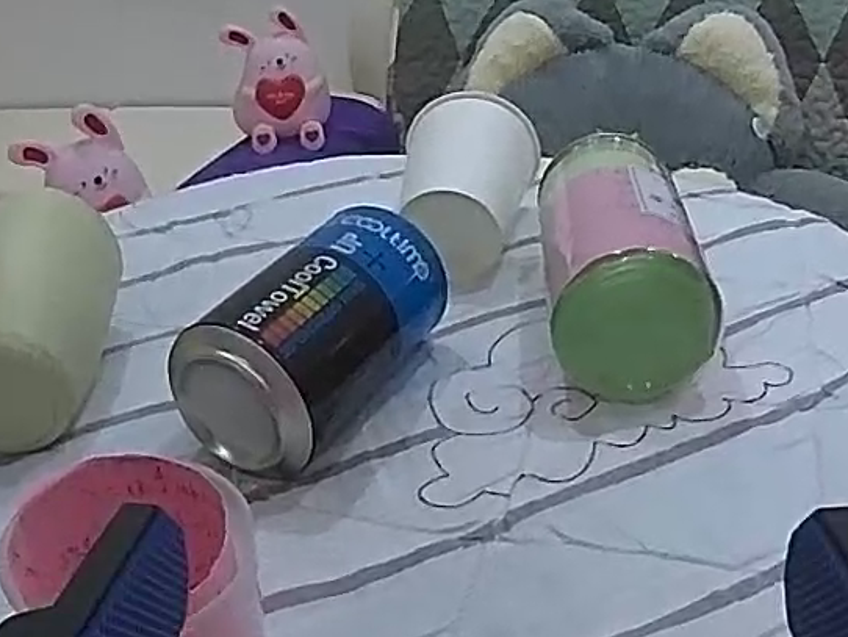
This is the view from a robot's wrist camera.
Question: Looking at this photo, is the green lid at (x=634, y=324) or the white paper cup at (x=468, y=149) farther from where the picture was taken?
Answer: Farther: the white paper cup

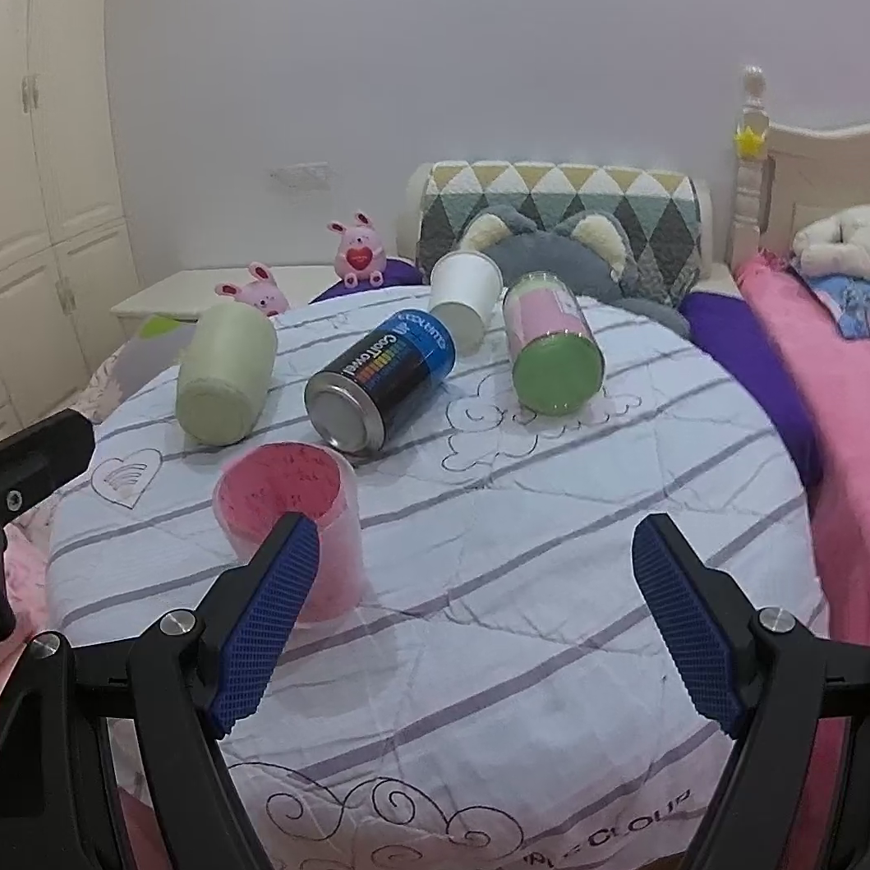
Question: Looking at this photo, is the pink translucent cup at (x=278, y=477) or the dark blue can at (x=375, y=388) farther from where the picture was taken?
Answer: Farther: the dark blue can

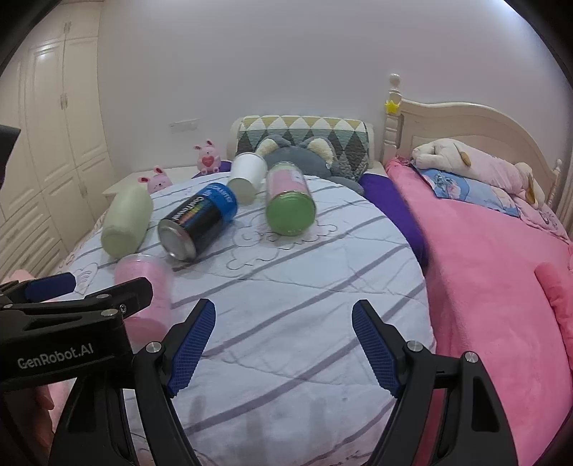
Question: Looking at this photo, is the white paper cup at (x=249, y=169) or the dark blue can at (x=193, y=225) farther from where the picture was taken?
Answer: Farther: the white paper cup

